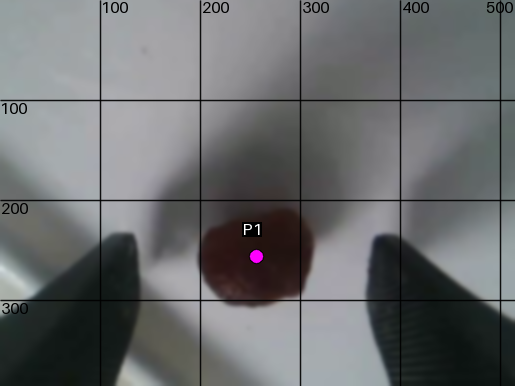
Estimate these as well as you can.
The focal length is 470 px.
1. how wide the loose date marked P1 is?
That'd be about 2.9 centimeters.
